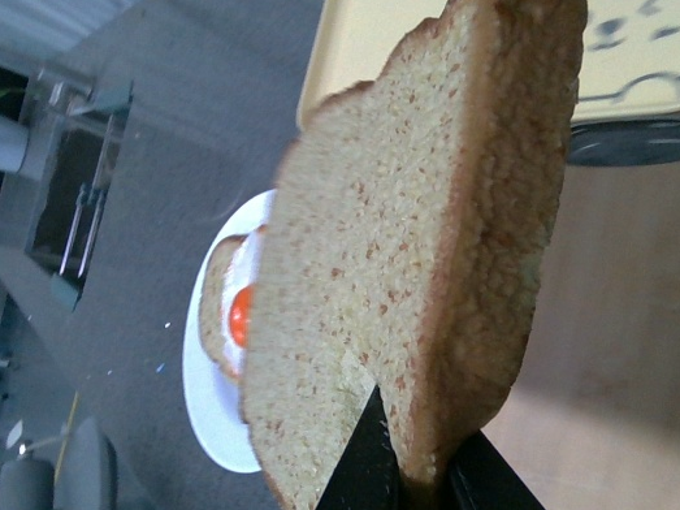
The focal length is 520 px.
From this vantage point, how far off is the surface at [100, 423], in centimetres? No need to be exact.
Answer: 65
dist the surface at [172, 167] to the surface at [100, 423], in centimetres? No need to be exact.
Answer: 34
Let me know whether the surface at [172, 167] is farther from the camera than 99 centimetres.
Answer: No
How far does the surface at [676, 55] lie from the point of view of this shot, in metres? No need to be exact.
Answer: 0.21
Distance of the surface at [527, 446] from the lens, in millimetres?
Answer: 210
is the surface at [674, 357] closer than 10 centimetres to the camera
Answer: No
